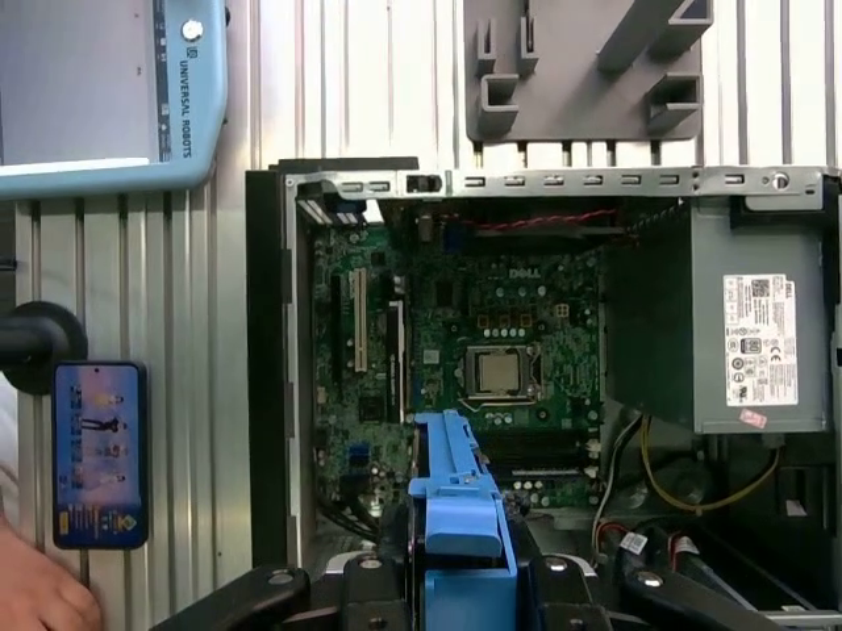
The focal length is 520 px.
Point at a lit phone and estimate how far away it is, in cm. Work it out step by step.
Position in the image: (99, 454)
Edge pixels: (99, 361), (101, 548)
Span in pixels = √((101 - 99)² + (548 - 361)²) = 187 px
Actual span ≈ 16.4 cm
Depth = focal length · actual span / span in pixels = 520 · 16.4 / 187 = 45.6 cm
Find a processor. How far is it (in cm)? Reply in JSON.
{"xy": [499, 375], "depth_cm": 44.1}
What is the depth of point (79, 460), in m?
0.449
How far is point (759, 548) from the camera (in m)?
0.394
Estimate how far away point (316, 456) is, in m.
0.433
